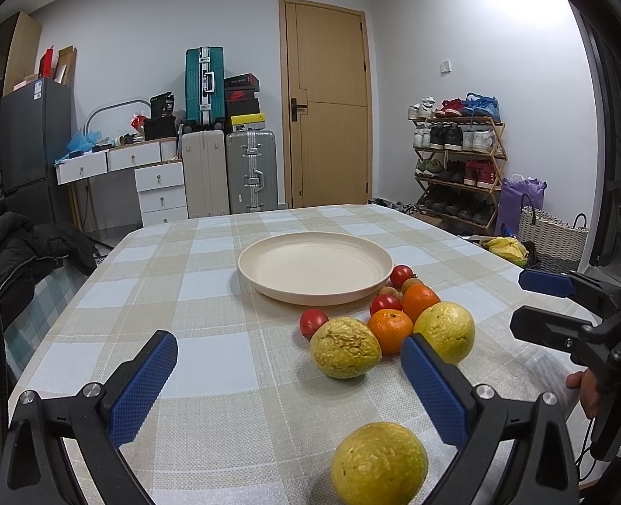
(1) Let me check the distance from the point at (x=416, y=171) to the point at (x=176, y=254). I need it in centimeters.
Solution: 221 cm
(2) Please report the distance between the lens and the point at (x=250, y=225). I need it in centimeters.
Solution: 69 cm
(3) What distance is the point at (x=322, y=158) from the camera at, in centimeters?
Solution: 285 cm
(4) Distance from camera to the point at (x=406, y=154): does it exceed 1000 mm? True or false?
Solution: true
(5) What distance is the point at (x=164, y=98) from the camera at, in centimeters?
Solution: 179 cm
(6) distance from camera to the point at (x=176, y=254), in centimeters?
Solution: 51 cm
